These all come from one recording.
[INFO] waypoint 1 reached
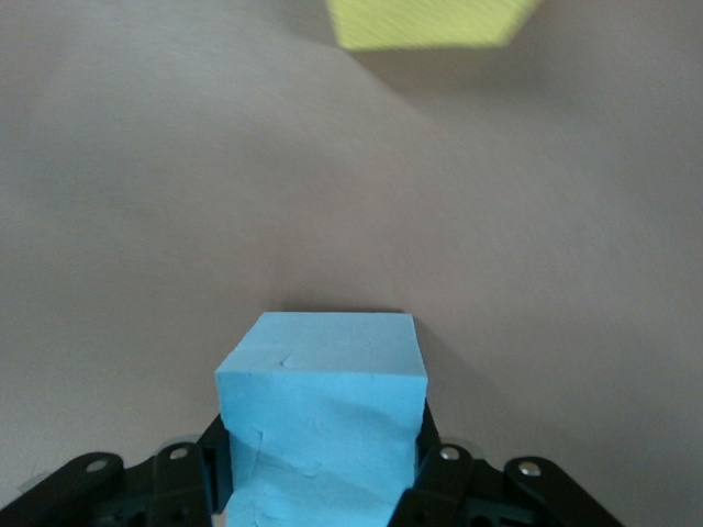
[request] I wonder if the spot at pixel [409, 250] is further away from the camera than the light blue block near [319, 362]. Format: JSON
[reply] {"value": true}
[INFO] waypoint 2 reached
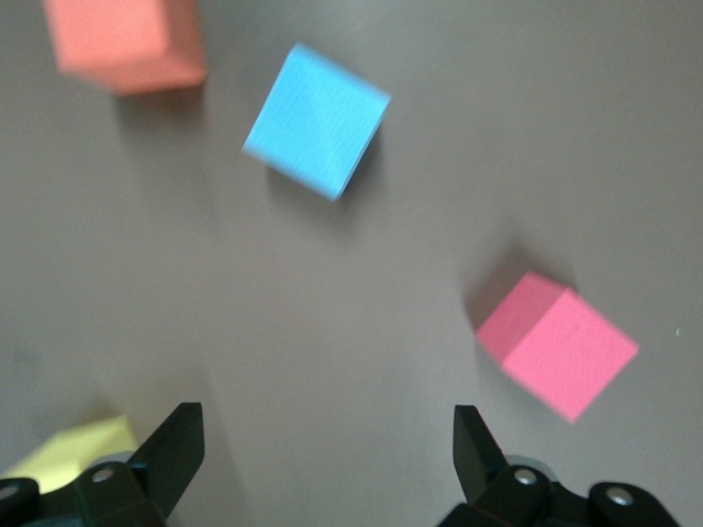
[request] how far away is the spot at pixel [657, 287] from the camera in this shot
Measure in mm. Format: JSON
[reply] {"value_mm": 310}
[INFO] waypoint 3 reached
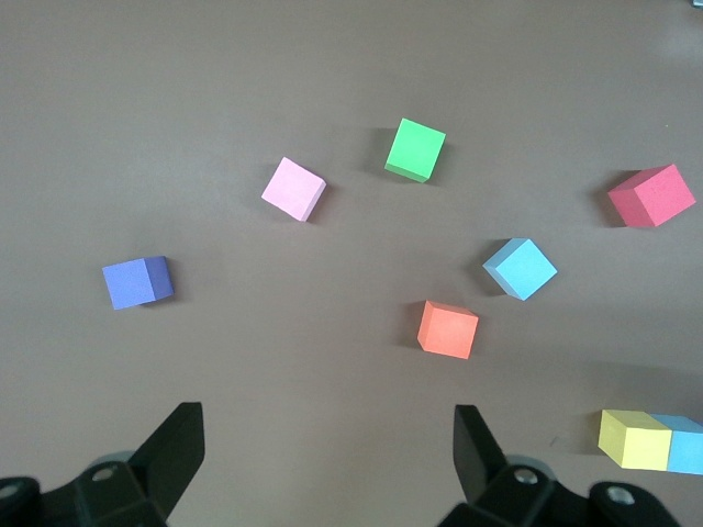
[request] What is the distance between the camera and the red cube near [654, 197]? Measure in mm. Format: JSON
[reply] {"value_mm": 553}
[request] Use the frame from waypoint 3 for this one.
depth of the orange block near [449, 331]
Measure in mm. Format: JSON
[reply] {"value_mm": 574}
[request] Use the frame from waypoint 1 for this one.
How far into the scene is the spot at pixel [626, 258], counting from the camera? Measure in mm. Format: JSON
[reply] {"value_mm": 171}
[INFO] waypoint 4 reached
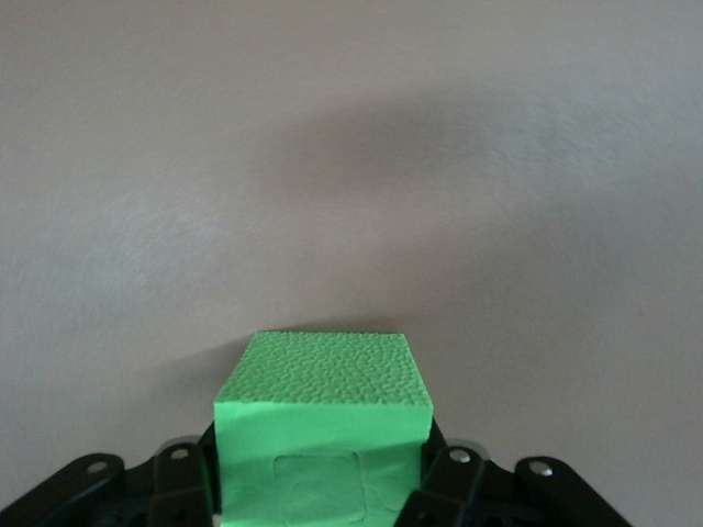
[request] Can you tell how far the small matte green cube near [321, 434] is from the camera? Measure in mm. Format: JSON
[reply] {"value_mm": 115}
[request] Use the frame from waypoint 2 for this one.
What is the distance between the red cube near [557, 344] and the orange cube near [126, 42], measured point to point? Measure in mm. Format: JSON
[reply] {"value_mm": 299}
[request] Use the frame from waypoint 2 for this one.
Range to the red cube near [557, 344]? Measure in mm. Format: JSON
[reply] {"value_mm": 253}
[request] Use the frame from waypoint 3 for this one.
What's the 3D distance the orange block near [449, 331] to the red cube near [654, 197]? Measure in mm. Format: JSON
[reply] {"value_mm": 319}
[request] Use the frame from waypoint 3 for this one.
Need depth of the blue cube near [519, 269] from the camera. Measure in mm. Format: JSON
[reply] {"value_mm": 565}
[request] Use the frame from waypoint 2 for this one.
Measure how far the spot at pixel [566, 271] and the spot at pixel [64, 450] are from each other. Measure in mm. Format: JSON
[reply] {"value_mm": 382}
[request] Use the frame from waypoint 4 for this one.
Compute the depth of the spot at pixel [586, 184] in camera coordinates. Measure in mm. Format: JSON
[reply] {"value_mm": 171}
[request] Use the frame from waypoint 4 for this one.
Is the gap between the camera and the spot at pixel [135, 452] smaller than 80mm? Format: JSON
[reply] {"value": false}
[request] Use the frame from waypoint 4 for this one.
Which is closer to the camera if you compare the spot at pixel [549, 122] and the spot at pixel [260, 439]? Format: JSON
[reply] {"value": "spot at pixel [260, 439]"}
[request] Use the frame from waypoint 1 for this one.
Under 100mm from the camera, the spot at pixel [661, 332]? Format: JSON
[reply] {"value": false}
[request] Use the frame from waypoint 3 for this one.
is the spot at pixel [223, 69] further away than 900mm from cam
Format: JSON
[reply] {"value": false}
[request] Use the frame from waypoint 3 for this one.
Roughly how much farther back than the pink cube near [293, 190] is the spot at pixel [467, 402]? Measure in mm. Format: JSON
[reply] {"value_mm": 85}
